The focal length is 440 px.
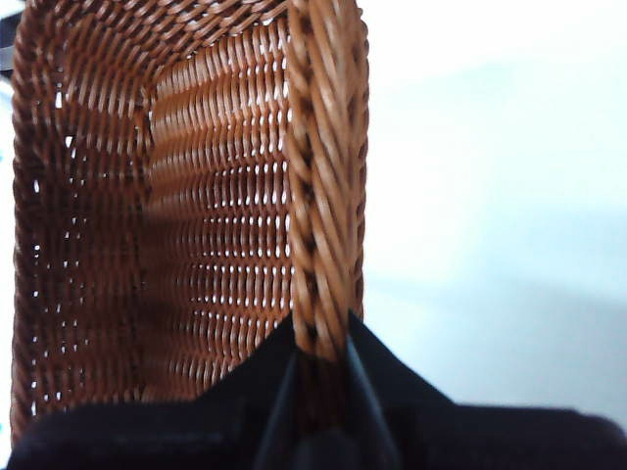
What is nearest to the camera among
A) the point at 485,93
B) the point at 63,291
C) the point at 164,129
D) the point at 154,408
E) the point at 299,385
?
the point at 154,408

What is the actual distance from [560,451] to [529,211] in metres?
0.24

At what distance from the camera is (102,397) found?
0.22 meters

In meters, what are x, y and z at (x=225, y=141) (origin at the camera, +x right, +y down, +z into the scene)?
(-0.045, -0.044, 0.208)

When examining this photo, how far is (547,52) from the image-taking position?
0.998 feet

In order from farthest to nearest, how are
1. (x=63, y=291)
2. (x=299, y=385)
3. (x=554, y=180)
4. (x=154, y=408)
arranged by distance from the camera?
1. (x=554, y=180)
2. (x=63, y=291)
3. (x=299, y=385)
4. (x=154, y=408)

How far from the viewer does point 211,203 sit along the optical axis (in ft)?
0.70

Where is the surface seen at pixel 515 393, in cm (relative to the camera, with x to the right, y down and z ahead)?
(10.6, 8.7, 24.3)

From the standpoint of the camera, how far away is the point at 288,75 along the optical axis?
4.42 inches

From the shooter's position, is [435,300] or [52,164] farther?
[435,300]

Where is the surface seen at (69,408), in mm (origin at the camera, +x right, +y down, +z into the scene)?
(-120, 84, 211)

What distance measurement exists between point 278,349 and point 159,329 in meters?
0.15

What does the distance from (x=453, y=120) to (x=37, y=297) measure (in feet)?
0.92

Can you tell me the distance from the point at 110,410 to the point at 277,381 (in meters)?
0.04

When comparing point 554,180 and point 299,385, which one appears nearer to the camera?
point 299,385

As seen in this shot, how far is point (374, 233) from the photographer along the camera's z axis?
0.33 metres

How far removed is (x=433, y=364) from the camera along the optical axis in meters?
0.27

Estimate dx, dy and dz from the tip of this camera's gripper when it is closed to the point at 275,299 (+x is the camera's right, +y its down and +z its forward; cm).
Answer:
(-1.9, 0.2, 5.1)

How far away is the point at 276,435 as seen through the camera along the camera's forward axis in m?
0.09

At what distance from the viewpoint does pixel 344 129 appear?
109 mm

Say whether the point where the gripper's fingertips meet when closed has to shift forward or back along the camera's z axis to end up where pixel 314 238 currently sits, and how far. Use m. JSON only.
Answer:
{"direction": "back", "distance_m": 0.026}

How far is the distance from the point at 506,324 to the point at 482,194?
0.283 ft

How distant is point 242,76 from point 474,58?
20.9 cm

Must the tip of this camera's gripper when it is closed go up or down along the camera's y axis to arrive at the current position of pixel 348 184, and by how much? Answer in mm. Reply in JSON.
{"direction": "up", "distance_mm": 38}

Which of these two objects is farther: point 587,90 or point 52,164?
point 587,90

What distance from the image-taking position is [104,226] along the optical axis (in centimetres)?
23.4

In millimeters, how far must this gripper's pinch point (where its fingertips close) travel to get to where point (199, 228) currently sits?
107
